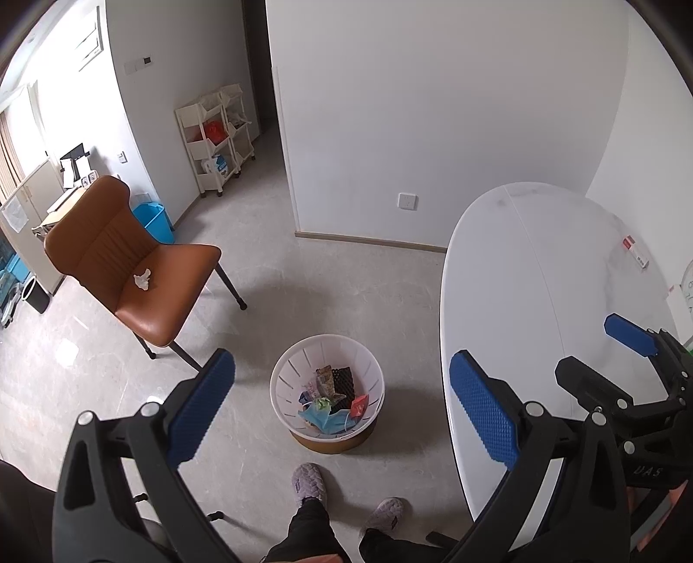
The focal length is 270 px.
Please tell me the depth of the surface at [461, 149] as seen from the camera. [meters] 1.008 m
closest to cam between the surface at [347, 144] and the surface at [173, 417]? the surface at [173, 417]
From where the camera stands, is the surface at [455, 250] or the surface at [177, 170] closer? the surface at [455, 250]
